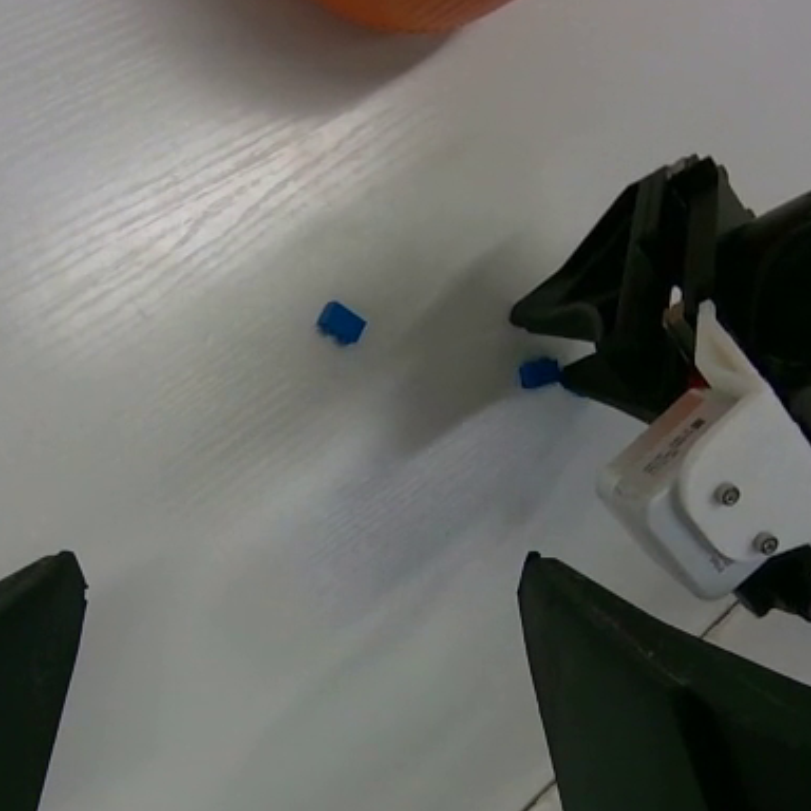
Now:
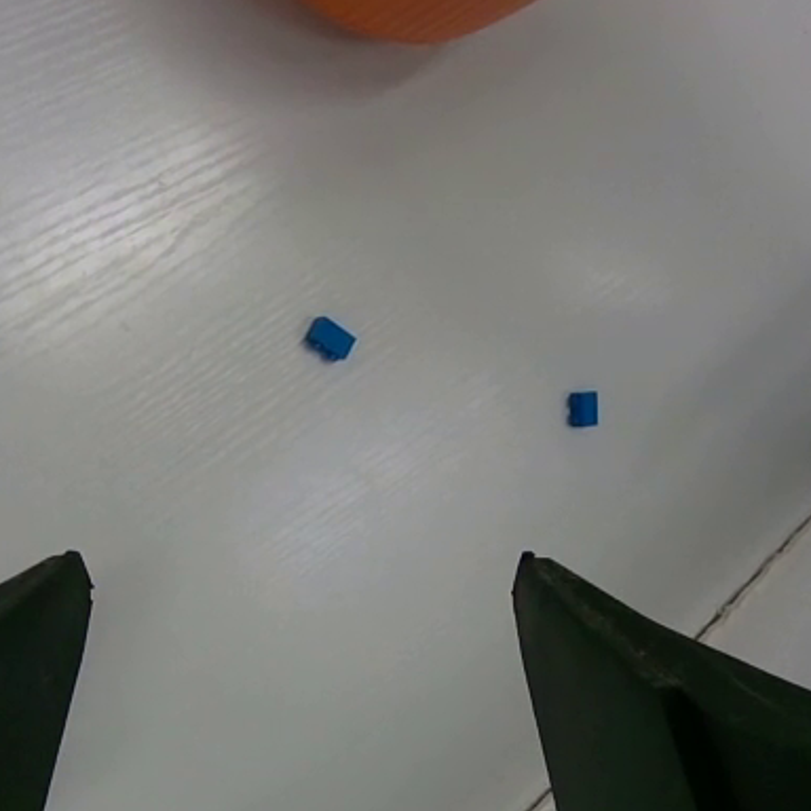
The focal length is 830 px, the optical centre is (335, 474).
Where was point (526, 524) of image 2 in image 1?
[544, 504]
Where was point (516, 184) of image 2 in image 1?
[527, 168]
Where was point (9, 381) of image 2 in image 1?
[33, 367]
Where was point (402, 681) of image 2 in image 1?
[417, 657]
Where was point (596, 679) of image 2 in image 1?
on the gripper
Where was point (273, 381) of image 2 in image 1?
[286, 364]
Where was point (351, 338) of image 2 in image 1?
[362, 322]
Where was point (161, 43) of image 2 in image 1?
[173, 41]
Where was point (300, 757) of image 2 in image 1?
[318, 729]
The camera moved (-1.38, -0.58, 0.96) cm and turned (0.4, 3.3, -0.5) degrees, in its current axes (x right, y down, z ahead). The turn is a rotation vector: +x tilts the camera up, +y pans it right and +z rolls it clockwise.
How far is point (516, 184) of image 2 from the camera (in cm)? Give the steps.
Same point in image 1: (527, 168)
Lens distortion: small
Without the rotation = (527, 168) rotated by (-0.4, -3.3, 0.5) degrees = (479, 180)
Disparity in x = 479 − 516 = -37 px
Pixels from centre = 479 − 335 = 144 px
Depth = (focal length × move right − pixels from centre × move ahead) ÷ disparity = (830 × (-1.38) − 144 × 0.96) ÷ (-37) = (-1145.4 − 138.24) ÷ (-37) = -1283.64 ÷ (-37) = 34.7 cm
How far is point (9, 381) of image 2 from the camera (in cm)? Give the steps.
Same point in image 1: (33, 367)
Lens distortion: small
Without the rotation = (33, 367) rotated by (-0.4, -3.3, 0.5) degrees = (-21, 368)
Disparity in x = -21 − 9 = -30 px
Pixels from centre = -21 − 335 = -356 px
Depth = (focal length × move right − pixels from centre × move ahead) ÷ disparity = (830 × (-1.38) − (-356) × 0.96) ÷ (-30) = (-1145.4 − (-341.76)) ÷ (-30) = -803.64 ÷ (-30) = 26.8 cm
